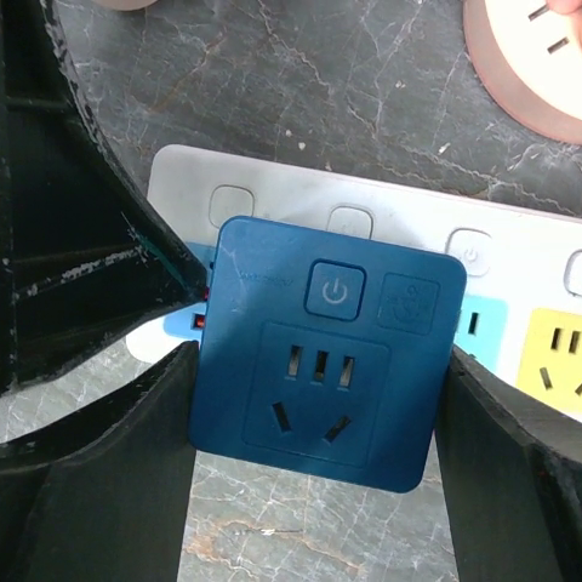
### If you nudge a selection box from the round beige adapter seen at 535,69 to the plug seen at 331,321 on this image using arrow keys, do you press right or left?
left

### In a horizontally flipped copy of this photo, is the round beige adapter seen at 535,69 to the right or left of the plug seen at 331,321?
left

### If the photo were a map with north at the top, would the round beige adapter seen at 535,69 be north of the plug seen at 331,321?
yes

